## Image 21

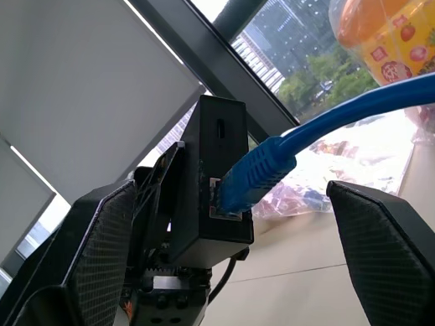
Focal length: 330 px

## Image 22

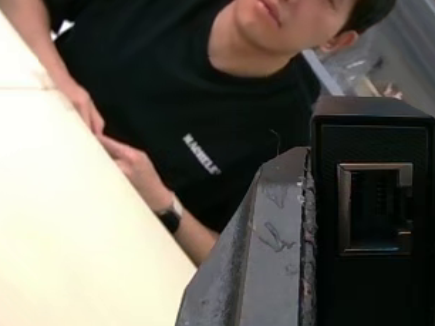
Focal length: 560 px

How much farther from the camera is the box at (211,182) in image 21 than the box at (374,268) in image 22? 41 mm
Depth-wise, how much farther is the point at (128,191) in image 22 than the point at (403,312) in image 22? approximately 630 mm
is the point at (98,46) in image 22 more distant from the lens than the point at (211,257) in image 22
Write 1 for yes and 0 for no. 1
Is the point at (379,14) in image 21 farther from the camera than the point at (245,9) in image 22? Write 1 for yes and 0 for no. 0
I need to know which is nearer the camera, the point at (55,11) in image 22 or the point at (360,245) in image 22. the point at (360,245) in image 22
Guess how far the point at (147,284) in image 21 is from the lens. approximately 169 mm
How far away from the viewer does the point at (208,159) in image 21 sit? approximately 130 mm
